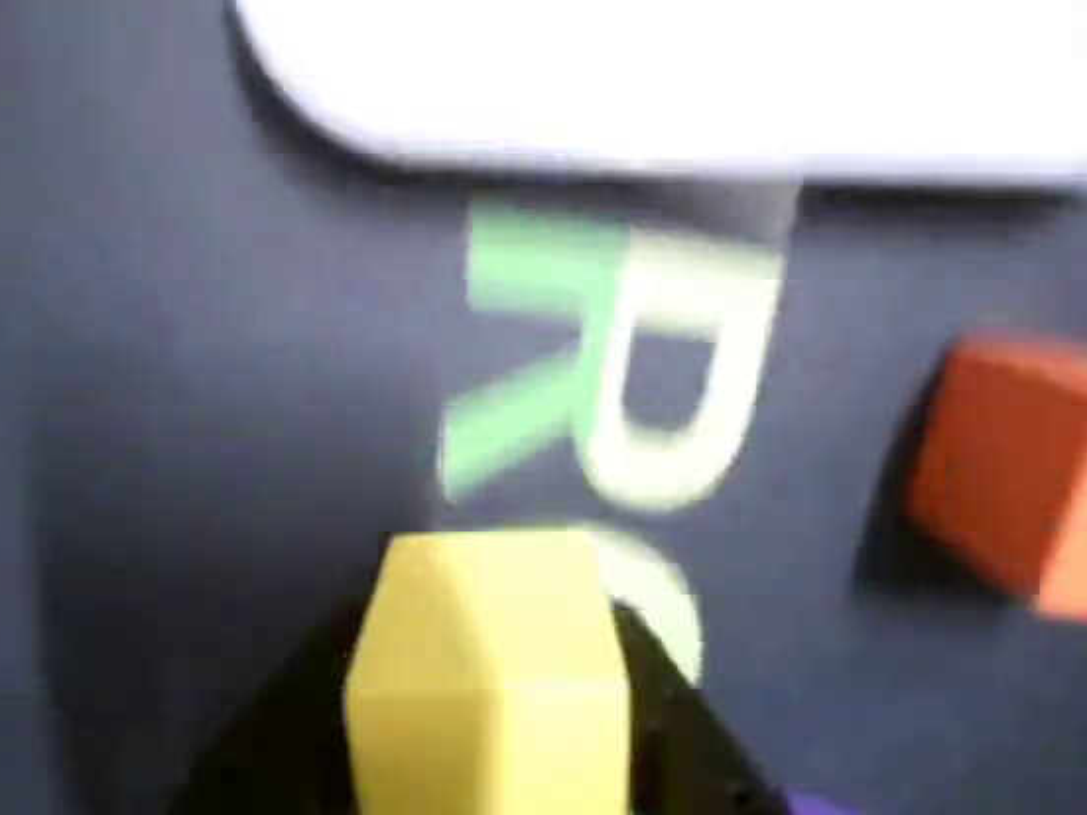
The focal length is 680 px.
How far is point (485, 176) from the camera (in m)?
0.09
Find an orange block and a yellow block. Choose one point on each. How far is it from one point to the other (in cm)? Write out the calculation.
Orange block: at (1023, 485), depth ≈ 8.5 cm
Yellow block: at (489, 691), depth ≈ 7.4 cm
Gap across the image ≈ 6.9 cm
Depth gap = 8.5 − 7.4 = 1.1 cm
Distance = √(gap across the image² + depth gap²) = √(6.9² + 1.1²) = 7.0 cm
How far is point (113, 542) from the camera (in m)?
0.10
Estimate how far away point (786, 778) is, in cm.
11.6
